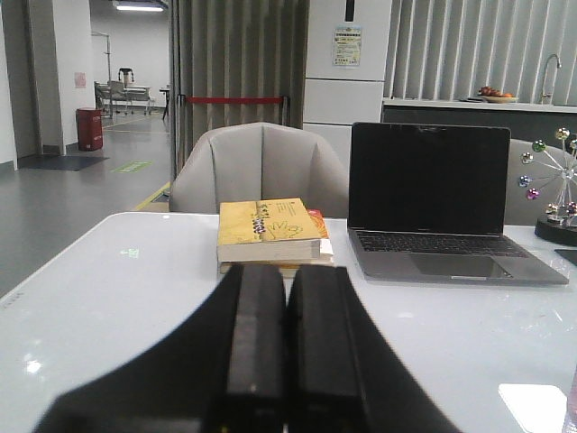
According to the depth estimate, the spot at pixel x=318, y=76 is 332.2 cm from the camera.
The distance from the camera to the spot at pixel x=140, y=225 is 86.0 cm.
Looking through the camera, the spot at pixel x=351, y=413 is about 6.8 cm away.
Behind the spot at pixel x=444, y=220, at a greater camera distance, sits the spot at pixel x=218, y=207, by 31.9 cm.
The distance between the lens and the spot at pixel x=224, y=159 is 119.2 cm.
